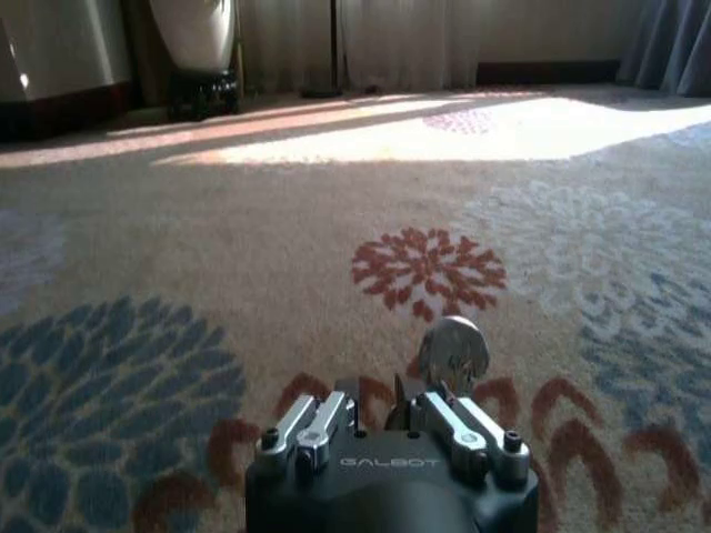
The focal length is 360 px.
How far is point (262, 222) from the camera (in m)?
0.620
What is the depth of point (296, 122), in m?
1.303
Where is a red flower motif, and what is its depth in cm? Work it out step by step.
Location: (428, 272)
Opposite edges: (356, 250), (496, 294)
Size in pixels = √((496 − 356)² + (294 − 250)²) = 147 px
Actual size ≈ 19.8 cm
Depth = focal length × actual size ÷ size in pixels = 360 × 19.8 ÷ 147 = 48.5 cm
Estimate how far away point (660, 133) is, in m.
1.012
